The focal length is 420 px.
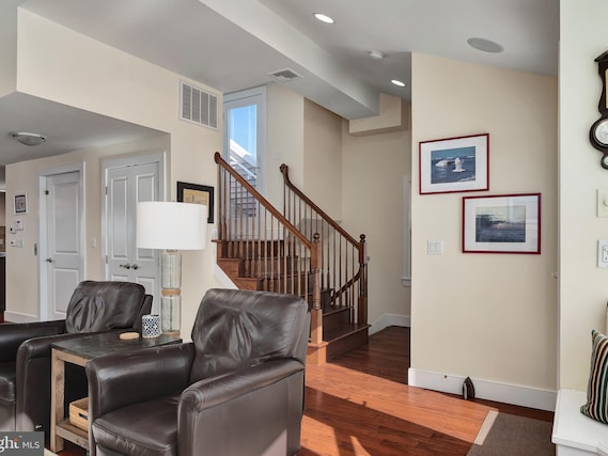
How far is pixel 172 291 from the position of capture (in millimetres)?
2814

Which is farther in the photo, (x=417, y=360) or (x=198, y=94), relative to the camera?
(x=198, y=94)

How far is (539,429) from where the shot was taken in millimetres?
2752

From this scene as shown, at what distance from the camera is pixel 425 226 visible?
359 cm

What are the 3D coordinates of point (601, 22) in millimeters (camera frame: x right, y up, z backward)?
(1446, 999, -2033)

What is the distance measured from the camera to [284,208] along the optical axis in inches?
220

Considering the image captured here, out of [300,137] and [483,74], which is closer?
[483,74]

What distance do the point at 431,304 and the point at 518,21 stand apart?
2.17 metres

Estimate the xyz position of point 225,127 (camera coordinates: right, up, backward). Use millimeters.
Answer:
(-1123, 1448, -6128)

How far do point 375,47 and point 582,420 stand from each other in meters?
3.16

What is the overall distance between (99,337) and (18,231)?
4246mm

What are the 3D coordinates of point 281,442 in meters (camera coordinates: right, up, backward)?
(-0.12, -1.11, -2.20)

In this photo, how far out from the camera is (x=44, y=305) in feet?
18.2

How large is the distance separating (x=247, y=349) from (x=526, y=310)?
7.12 feet

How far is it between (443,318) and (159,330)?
87.8 inches

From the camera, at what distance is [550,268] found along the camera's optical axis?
121 inches

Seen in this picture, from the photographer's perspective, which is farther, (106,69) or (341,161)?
(341,161)

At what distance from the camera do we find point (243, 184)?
4505 millimetres

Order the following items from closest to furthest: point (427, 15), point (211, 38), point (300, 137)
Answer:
point (427, 15) → point (211, 38) → point (300, 137)

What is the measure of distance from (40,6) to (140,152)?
1639 millimetres

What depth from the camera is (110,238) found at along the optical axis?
4.76 metres

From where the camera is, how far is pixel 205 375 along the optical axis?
7.86 feet

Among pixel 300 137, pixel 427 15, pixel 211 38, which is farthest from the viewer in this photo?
pixel 300 137
